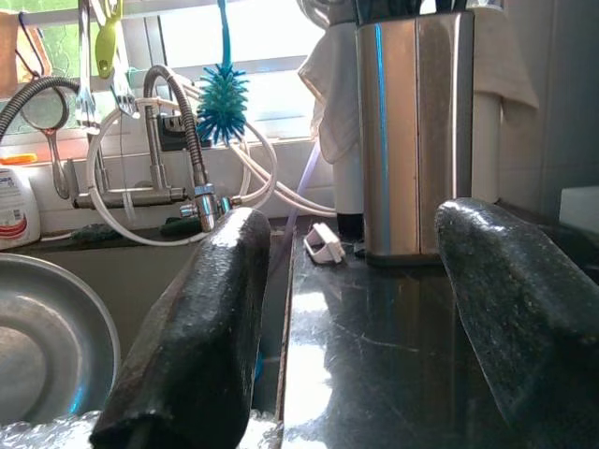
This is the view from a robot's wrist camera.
Could you estimate how far the surface at <100, 316> is from the camera? Round it. Don't use digits.
Thirty-one centimetres.

I need to know: is the surface at <45, 238> nearer the camera than the surface at <226, 42> is? Reply YES or NO.
NO.

How far into the scene is the surface at <134, 65>, counting from the camera? Round it. Don't use digits.
Sixty-five centimetres.

Estimate the distance between the camera and the surface at <380, 46>. Round it. Don't use digits.
Thirty-four centimetres.

Please give distance of the surface at <485, 329> from the surface at <100, 316>. Round it. Don't use digits.
Thirty-two centimetres.

